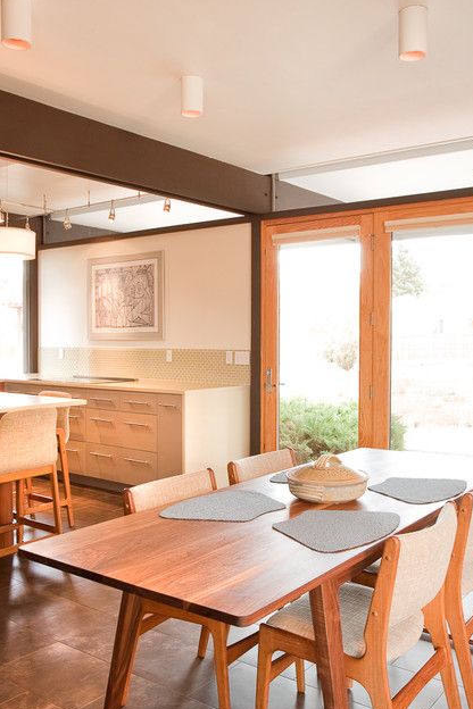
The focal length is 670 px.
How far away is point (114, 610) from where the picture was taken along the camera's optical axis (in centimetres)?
338

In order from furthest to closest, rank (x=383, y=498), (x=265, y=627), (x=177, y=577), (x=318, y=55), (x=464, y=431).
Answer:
(x=464, y=431) → (x=318, y=55) → (x=383, y=498) → (x=265, y=627) → (x=177, y=577)

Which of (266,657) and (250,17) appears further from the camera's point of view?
(250,17)

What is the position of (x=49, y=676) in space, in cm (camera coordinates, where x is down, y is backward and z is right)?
(130, -272, -75)

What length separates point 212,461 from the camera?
559 centimetres

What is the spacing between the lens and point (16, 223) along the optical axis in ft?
25.3

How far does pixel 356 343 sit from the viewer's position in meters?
5.23

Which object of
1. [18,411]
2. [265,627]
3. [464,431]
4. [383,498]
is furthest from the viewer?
[464,431]

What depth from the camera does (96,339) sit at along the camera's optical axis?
23.1 ft

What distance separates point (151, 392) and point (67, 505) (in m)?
1.24

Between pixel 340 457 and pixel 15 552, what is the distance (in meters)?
2.24

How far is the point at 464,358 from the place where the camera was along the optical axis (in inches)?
188

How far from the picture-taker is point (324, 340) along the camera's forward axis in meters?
5.38

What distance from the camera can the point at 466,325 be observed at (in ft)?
15.6

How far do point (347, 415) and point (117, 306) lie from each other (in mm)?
2725

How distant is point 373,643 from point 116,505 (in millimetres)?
3830

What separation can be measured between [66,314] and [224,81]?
4.34 m

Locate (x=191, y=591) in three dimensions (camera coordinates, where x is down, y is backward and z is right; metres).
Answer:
(0.57, -1.62, -0.11)

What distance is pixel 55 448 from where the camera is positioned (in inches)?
166

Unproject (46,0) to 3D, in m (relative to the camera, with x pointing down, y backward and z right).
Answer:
(-1.39, -2.66, -0.75)

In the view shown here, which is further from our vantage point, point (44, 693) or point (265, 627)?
point (44, 693)

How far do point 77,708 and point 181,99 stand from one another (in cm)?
300

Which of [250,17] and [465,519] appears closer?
[465,519]
